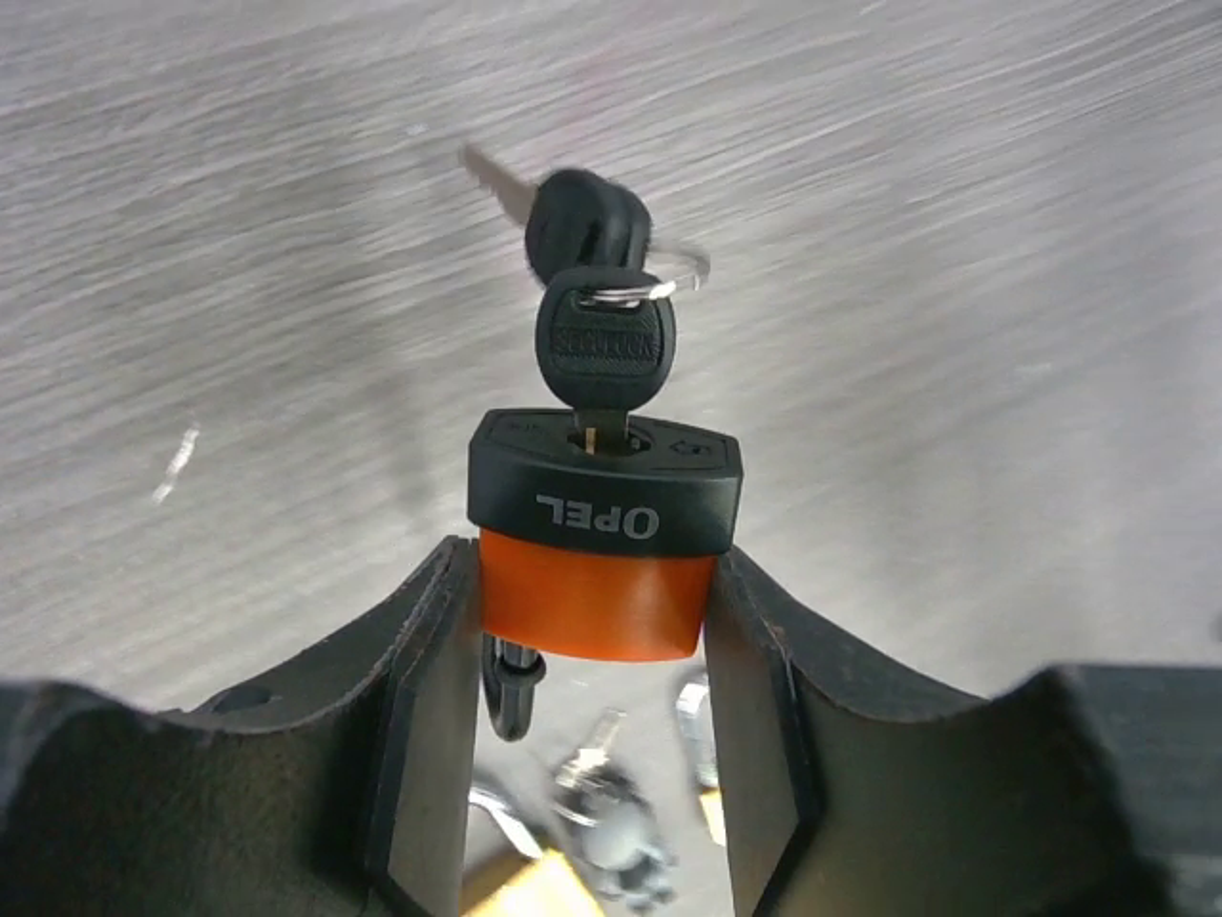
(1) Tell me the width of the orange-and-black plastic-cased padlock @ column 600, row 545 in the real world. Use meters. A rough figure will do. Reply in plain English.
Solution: The orange-and-black plastic-cased padlock @ column 600, row 545 measures 0.04 metres across.
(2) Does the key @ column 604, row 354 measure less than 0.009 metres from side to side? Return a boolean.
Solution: false
